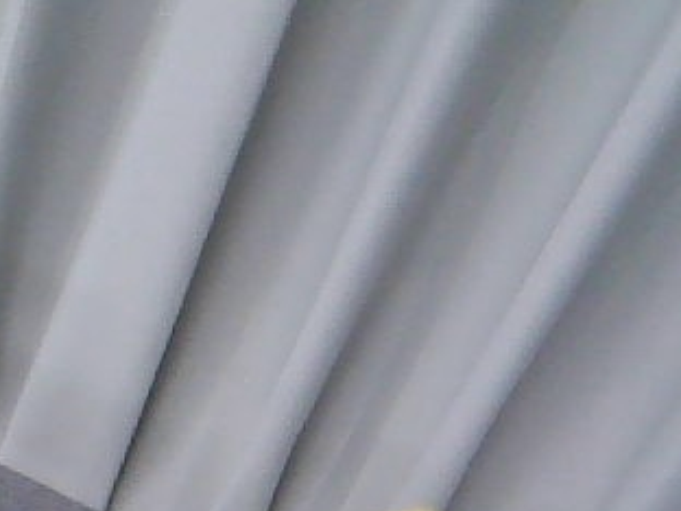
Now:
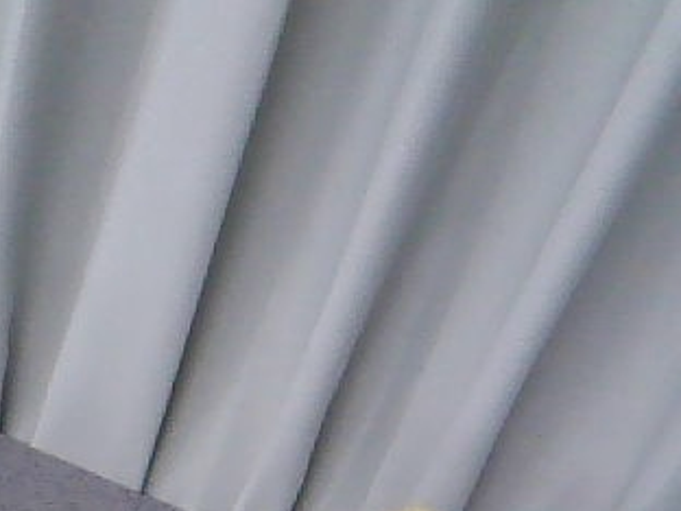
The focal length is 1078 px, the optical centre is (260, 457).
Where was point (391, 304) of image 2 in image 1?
[364, 341]
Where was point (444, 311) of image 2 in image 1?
[416, 351]
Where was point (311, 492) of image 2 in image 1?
out of view
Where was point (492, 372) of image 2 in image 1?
[460, 414]
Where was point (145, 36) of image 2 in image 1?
[136, 62]
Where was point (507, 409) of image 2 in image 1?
[473, 451]
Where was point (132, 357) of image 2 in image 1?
[103, 378]
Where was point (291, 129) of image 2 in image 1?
[275, 164]
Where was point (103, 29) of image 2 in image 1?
[95, 53]
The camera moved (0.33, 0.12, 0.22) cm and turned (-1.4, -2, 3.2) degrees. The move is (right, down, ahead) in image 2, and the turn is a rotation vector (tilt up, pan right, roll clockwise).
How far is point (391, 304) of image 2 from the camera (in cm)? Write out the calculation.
Match in image 1: (364, 341)
Lens distortion: small
With the camera's turn undone = (364, 341) rotated by (1.4, 2, -3.2) degrees = (395, 307)
Shift in x = 395 − 391 = 4 px, too small to triangulate
Estimated depth ≈ 78.7 cm
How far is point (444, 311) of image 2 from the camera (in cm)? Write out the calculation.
Match in image 1: (416, 351)
Lens distortion: small
With the camera's turn undone = (416, 351) rotated by (1.4, 2, -3.2) degrees = (448, 314)
Shift in x = 448 − 444 = 4 px, too small to triangulate
Estimated depth ≈ 78.4 cm
